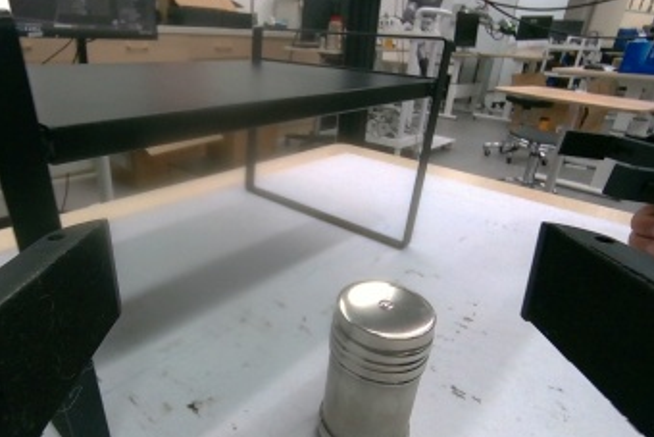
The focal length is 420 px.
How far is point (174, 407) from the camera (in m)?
0.216
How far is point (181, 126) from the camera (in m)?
0.174
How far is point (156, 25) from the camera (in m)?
1.640
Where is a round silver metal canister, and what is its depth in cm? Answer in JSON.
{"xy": [383, 324], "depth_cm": 16.0}
